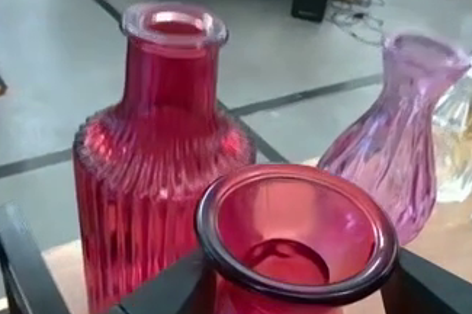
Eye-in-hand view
After the red vase located at (154, 146) and the pink vase located at (381, 153) trade places, the red vase located at (154, 146) ends up on which side of where it started in the image, right or left?
right
Would the red vase located at (154, 146) need a longer hook than the pink vase located at (381, 153) to pull it in to the camera?
no
Spin the picture a full turn in its own plane. Which side of the red vase located at (154, 146) is the pink vase located at (381, 153) on then, left or right?
right
